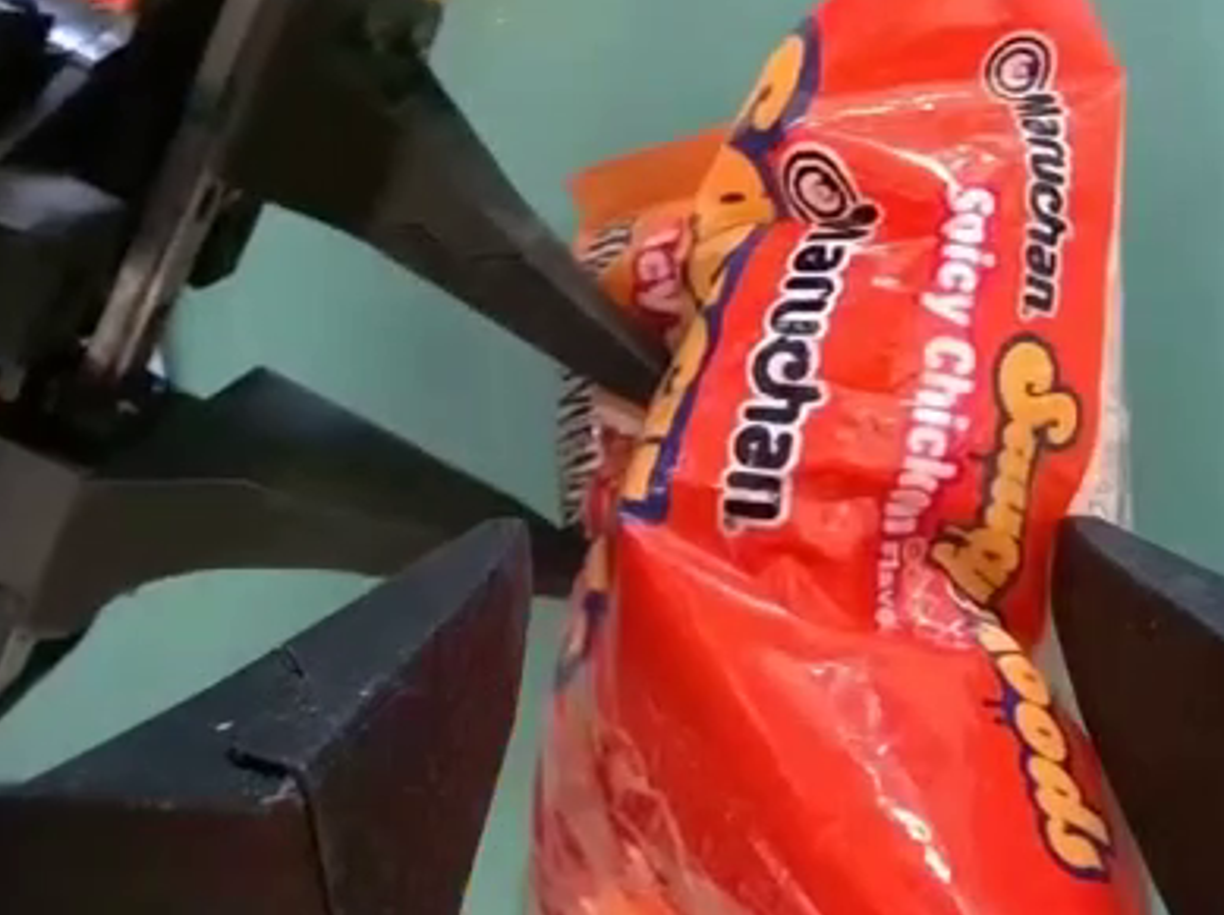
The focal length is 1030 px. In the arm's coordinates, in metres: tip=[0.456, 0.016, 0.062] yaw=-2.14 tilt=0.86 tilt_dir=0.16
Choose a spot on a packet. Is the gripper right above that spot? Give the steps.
Packet: pixel (825, 797)
Going straight down, the gripper lands at: (820, 581)
Error right in the image ≈ 0.007 m
Error up in the image ≈ -0.020 m
Image right, in the arm's axes = (cos(yaw), sin(yaw)) = (cos(-2.14), sin(-2.14)) = (-0.539, -0.842)
Image up, in the arm's axes = (-sin(yaw), cos(yaw)) = (0.842, -0.539)
Move = error right × image right + error up × image up = 0.007 × (-0.539, -0.842) + (-0.020) × (0.842, -0.539) = (-0.021, 0.005) m
Target = tip + move = (0.456, 0.016) + (-0.021, 0.005) = (0.435, 0.021) m
Length of the move = √((-0.021)² + 0.005²) = 0.022 m
Lined up (within 0.02 m)? 0.022 ≥ 0.02, so no
